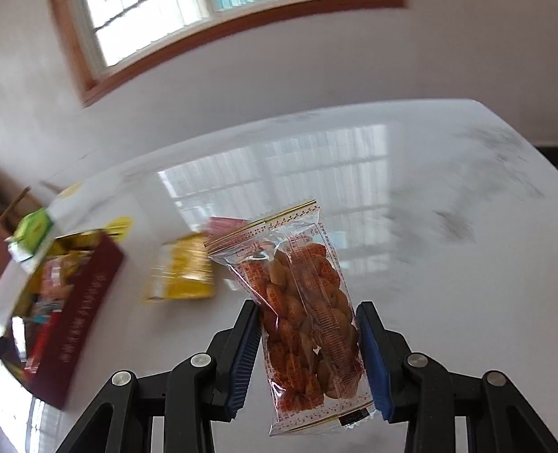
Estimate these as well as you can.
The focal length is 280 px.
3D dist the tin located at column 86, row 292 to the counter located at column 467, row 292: 15.0 inches
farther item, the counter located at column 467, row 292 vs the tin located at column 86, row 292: the tin
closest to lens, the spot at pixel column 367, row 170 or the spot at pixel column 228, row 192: the spot at pixel column 367, row 170
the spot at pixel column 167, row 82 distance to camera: 39.5 inches
